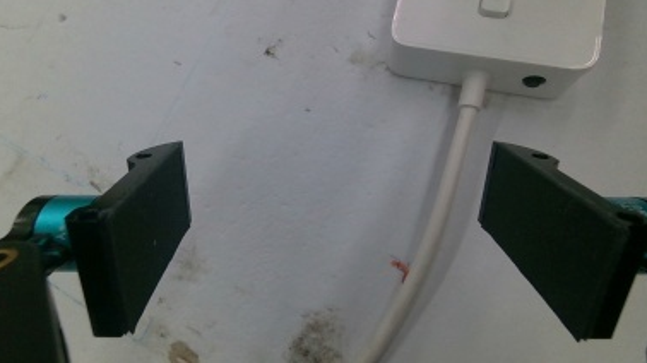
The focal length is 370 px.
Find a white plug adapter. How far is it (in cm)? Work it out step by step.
Location: (498, 14)
Edges: (398, 7), (602, 27)
Size in pixels = sqrt((602 - 398)^2 + (27 - 7)^2) = 205 px
Actual size: about 8.5 cm
Depth = focal length * actual size / size in pixels = 370 * 8.5 / 205 = 15.3 cm
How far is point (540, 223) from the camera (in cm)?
8.4
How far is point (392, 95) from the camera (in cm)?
19.4
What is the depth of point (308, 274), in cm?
17.7
